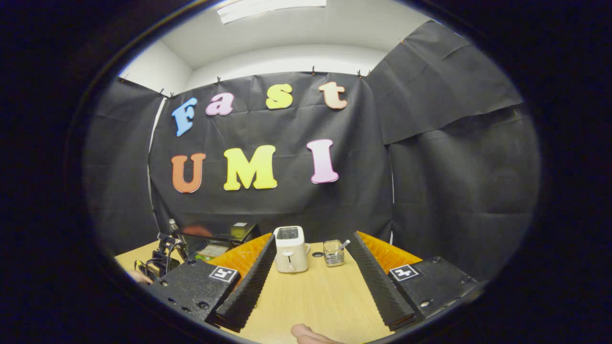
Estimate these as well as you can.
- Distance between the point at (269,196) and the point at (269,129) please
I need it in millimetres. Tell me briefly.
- They're about 475 mm apart.
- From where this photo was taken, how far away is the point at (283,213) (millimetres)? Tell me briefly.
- Maybe 871 mm.
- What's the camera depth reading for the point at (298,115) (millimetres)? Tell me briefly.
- Close to 929 mm.
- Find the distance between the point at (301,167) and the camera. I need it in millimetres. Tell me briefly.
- Depth: 898 mm.
